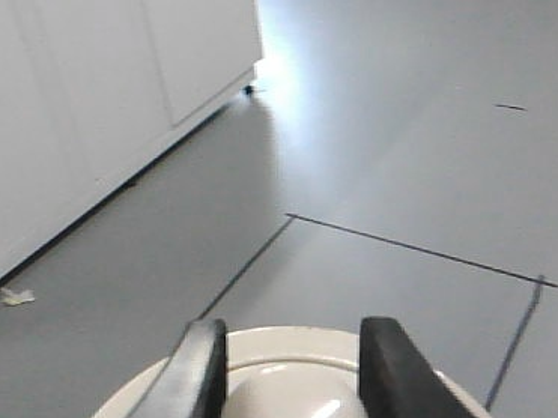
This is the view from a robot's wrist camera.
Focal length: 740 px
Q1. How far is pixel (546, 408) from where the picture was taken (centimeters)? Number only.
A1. 132.9

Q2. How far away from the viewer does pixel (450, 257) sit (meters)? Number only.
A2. 1.689

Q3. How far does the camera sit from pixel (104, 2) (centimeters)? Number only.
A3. 183.8

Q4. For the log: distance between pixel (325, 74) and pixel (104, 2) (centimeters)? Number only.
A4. 94.1

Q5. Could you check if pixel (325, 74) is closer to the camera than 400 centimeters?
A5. Yes

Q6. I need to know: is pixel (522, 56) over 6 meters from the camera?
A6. No

